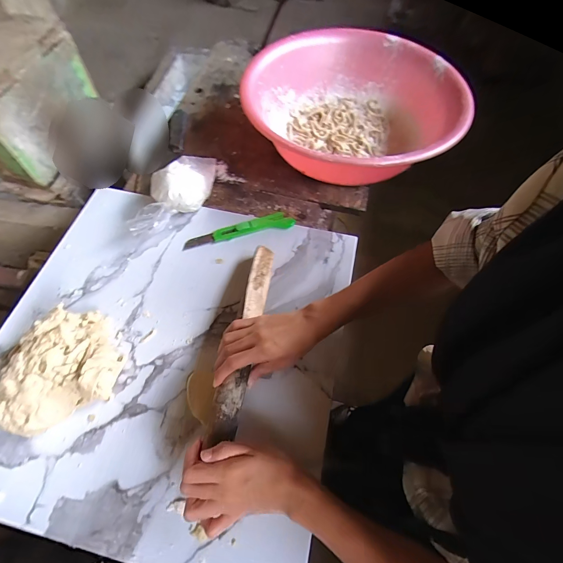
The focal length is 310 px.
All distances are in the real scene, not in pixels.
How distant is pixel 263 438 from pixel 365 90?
0.766 meters

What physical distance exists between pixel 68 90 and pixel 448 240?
1009mm

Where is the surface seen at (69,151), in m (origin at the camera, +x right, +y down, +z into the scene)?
(-0.594, -0.365, 0.876)

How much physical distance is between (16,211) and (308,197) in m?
0.804

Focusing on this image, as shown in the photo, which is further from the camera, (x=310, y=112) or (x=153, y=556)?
(x=310, y=112)

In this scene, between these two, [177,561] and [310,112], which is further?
[310,112]

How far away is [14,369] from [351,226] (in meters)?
0.569

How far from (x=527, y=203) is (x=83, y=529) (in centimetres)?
54.9

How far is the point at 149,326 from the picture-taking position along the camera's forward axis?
465 mm

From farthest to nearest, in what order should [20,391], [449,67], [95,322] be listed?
[449,67]
[95,322]
[20,391]

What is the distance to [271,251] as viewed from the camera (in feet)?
1.691

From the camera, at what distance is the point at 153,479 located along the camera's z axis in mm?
378

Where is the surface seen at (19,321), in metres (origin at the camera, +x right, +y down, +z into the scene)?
(-0.394, 0.060, 0.468)

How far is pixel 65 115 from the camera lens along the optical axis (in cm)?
84.1

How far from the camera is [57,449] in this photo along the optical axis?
391 mm

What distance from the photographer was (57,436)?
39.8 cm

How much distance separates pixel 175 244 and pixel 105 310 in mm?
150

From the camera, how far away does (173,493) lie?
0.371 metres

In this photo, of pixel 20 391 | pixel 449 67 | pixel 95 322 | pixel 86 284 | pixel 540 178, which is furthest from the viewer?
pixel 449 67

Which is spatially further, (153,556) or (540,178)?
(153,556)

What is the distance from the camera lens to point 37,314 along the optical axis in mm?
476

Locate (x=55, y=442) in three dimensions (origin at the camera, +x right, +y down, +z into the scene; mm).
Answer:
(-286, 203, 394)

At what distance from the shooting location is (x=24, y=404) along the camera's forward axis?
14.68 inches
